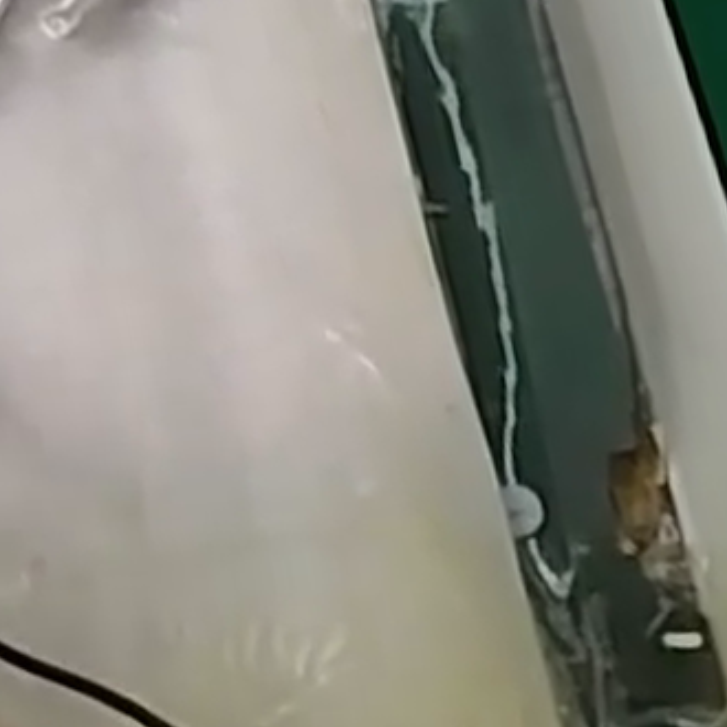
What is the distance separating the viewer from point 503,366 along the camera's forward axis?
47.9 centimetres

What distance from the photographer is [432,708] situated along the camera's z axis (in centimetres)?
40.5

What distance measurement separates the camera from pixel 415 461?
0.449 metres

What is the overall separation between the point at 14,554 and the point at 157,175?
0.131 metres

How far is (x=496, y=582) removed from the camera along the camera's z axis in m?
0.430

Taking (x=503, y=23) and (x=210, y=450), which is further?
(x=503, y=23)

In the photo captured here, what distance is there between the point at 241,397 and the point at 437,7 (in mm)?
158

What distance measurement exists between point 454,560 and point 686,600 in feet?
0.204

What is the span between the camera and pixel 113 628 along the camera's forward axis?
0.413 metres

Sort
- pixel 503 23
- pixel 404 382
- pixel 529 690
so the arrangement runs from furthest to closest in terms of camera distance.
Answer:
pixel 503 23, pixel 404 382, pixel 529 690

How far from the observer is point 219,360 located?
46.0 cm

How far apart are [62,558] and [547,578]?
0.127 meters

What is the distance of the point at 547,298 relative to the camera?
1.600 feet

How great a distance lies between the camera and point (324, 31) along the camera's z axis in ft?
1.721

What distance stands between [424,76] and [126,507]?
176mm

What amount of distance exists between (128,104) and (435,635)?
18.9cm

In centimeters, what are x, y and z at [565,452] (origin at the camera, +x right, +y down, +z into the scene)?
(5.4, 2.4, 45.9)

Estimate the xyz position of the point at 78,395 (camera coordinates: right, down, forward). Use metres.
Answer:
(-0.078, 0.009, 0.452)

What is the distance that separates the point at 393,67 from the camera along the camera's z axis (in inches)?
20.79

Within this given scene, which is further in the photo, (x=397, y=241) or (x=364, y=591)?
(x=397, y=241)

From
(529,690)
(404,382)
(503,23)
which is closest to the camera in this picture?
(529,690)

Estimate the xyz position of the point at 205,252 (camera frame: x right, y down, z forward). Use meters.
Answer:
(-0.045, -0.032, 0.483)

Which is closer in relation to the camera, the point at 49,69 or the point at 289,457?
the point at 289,457
